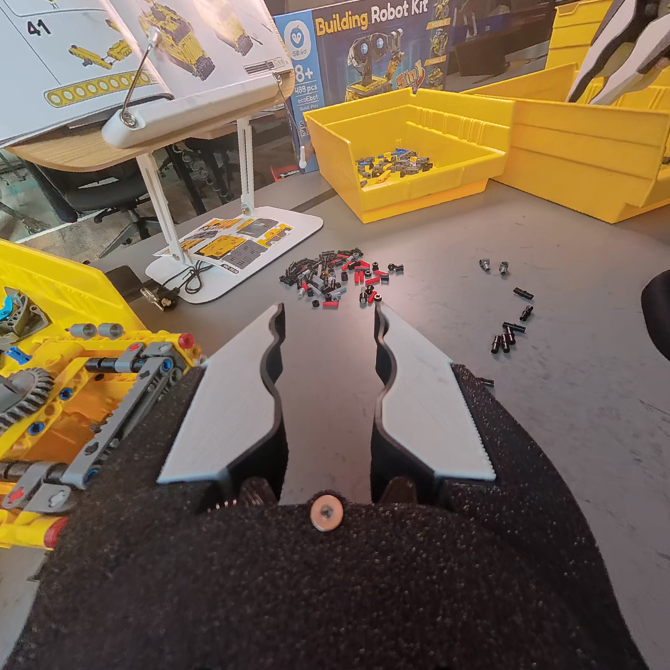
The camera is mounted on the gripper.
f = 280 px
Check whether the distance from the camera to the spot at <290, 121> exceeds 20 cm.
Yes
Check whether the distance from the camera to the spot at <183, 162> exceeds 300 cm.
No
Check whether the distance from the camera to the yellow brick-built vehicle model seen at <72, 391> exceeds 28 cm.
No
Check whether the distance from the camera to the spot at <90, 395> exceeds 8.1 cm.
Yes
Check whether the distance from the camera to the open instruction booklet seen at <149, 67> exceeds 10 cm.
Yes
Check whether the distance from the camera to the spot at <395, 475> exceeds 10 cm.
No
